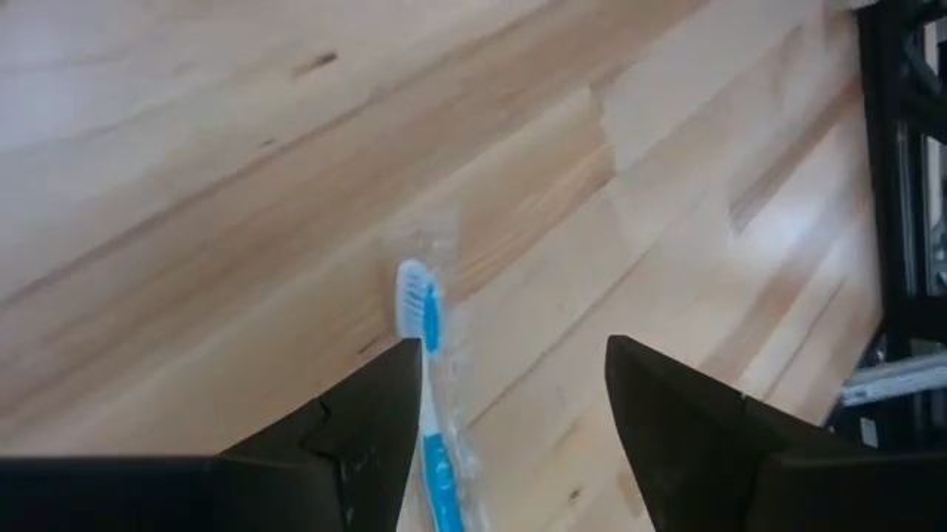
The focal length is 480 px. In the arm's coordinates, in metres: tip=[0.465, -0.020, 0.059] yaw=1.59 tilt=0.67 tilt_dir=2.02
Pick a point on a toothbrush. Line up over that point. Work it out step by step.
Toothbrush: pixel (416, 288)
Spot straight below the gripper: (397, 315)
Error right in the image ≈ 0.007 m
Error up in the image ≈ 0.009 m
Image right, in the arm's axes = (cos(yaw), sin(yaw)) = (cos(1.59), sin(1.59)) = (-0.019, 1.000)
Image up, in the arm's axes = (-sin(yaw), cos(yaw)) = (-1.000, -0.019)
Move = error right × image right + error up × image up = 0.007 × (-0.019, 1.000) + 0.009 × (-1.000, -0.019) = (-0.009, 0.007) m
New position = tip + move = (0.465, -0.020) + (-0.009, 0.007) = (0.456, -0.013) m
Length of the move = √((-0.009)² + 0.007²) = 0.011 m
Lined up before the move (within 0.02 m)? 0.011 < 0.02, so yes
